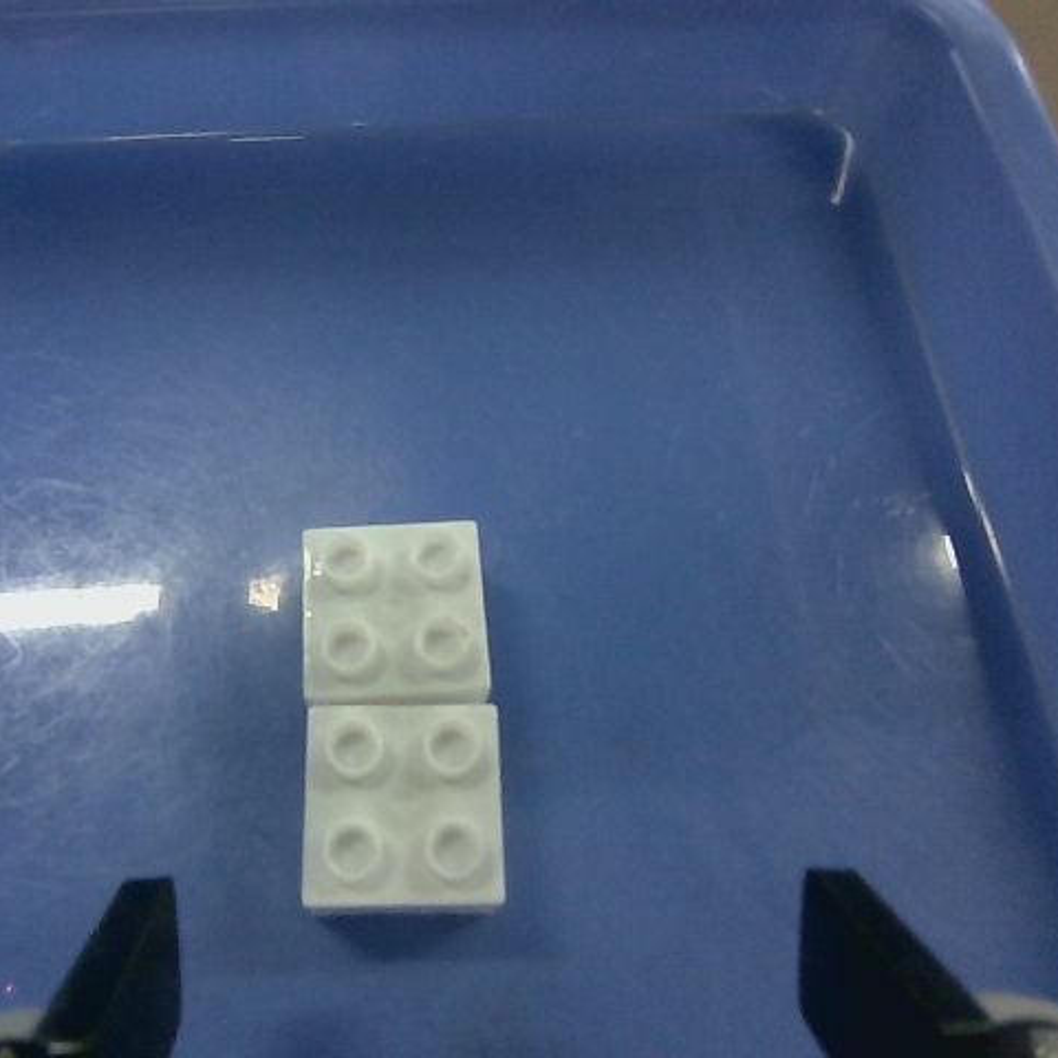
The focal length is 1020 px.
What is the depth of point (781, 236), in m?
0.240
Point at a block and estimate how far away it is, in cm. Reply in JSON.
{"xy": [400, 776], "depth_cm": 16.9}
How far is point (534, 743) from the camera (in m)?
0.191
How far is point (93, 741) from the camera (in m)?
0.190
